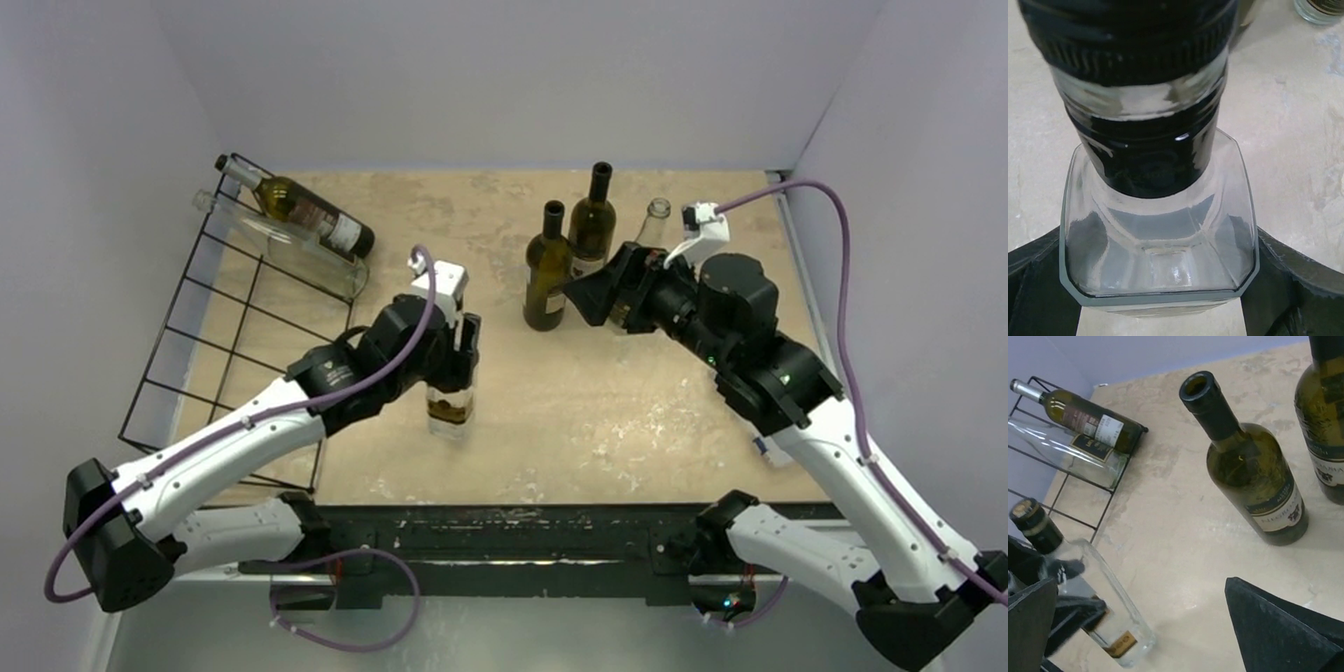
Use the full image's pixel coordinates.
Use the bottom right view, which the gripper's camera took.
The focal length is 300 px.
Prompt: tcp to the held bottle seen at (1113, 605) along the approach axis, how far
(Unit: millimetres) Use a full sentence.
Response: Ignoring sideways offset, the held bottle seen at (1113, 605) is ahead of the fingertips along the tool axis by 99 millimetres.

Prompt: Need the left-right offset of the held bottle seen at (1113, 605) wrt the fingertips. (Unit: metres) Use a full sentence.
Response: The side-to-side move that centers the gripper on the held bottle seen at (1113, 605) is 0.033 metres left.

